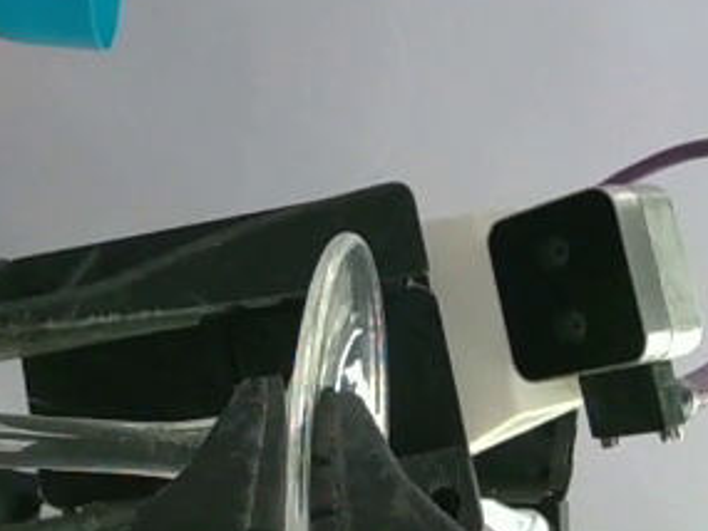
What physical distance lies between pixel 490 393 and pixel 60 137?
659 millimetres

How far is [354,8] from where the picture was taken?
2.781 feet

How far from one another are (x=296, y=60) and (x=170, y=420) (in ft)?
2.076

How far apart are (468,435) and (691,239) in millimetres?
662

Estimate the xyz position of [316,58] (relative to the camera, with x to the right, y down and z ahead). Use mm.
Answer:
(-31, -165, 853)

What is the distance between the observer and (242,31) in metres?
0.848

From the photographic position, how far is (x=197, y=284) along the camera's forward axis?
22.0 cm

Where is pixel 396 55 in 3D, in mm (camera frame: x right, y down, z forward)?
(32, -167, 854)

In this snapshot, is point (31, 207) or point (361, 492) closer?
point (361, 492)

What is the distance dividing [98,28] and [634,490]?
58.9 centimetres

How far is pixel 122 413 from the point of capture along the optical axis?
255mm

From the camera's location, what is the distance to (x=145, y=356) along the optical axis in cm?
25.3

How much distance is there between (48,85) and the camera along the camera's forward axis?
2.792 ft

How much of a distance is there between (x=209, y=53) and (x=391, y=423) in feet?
2.132

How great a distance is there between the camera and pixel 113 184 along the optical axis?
2.838 ft

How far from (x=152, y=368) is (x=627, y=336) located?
4.39 inches

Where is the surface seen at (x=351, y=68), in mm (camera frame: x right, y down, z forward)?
(-3, -158, 855)

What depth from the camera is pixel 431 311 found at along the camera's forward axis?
0.831 ft

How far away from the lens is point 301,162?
866 millimetres
